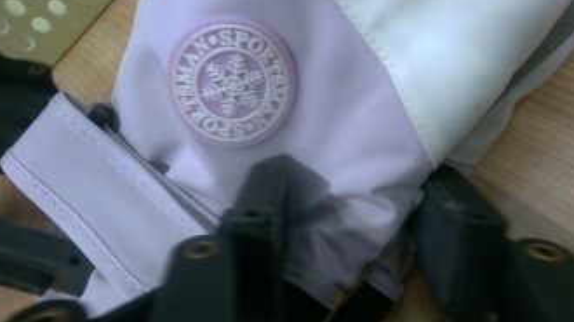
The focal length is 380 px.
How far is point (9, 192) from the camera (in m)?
0.218
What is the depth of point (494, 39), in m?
0.085
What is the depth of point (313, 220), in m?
0.093
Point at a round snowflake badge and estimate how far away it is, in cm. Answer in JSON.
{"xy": [233, 82], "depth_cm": 9.4}
